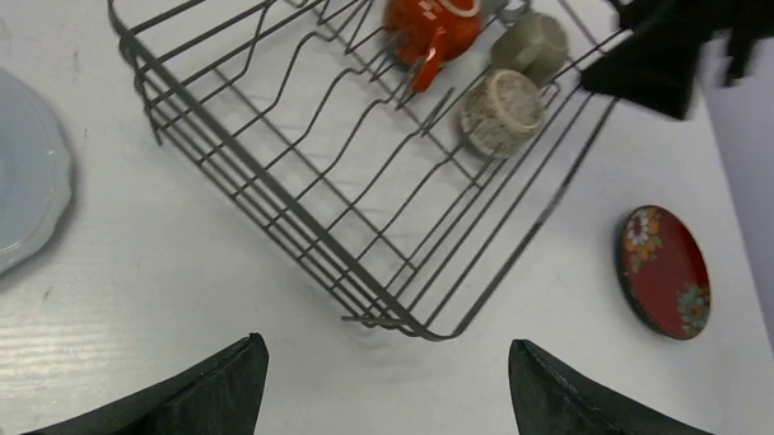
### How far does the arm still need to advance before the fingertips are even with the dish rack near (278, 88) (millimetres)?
288 millimetres

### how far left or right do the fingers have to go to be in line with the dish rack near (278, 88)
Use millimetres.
left by 99 millimetres

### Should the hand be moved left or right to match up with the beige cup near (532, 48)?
right

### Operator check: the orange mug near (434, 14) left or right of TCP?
right

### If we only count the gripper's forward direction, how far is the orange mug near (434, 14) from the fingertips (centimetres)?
33.7 centimetres

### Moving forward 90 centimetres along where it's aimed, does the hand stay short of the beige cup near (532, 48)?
nope

